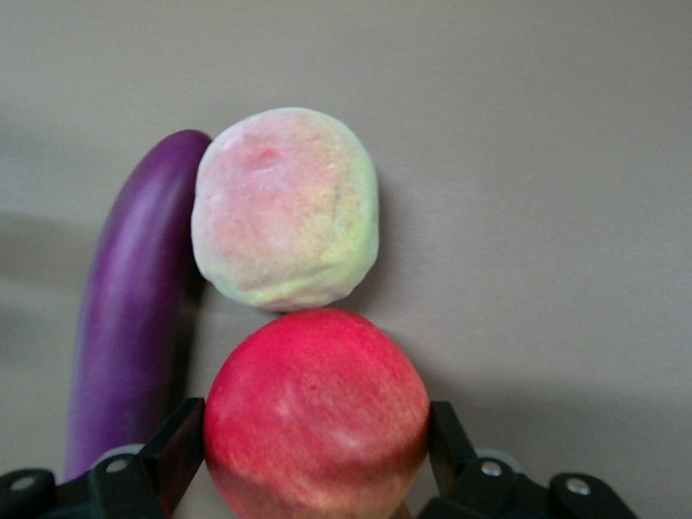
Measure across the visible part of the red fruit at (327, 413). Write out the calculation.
Real size ~ 7.4 cm
Edges: (204, 413), (428, 413)
Size in the image = 428 - 204 = 224 px
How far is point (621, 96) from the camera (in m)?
0.192
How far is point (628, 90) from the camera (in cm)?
19.1
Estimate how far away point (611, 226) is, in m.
0.185
